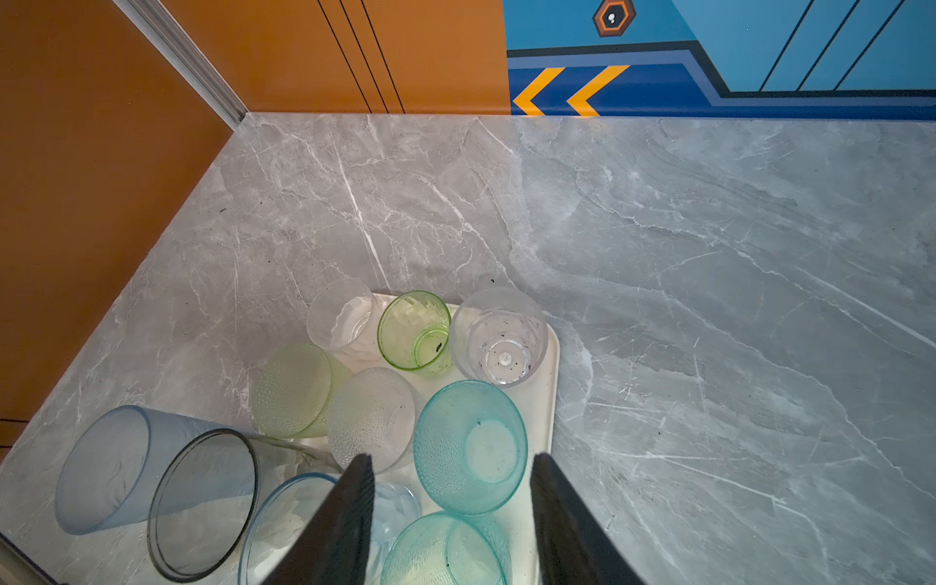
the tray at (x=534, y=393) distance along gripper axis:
19 cm
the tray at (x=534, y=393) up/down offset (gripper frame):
Down 16 cm
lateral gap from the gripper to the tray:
Right 8 cm
